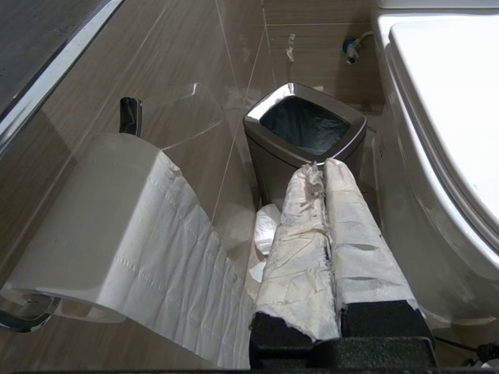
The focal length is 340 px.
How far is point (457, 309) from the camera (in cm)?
65.1
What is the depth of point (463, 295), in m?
0.584
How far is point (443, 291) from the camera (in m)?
0.628
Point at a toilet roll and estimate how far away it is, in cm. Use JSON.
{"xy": [124, 256], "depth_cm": 18.8}
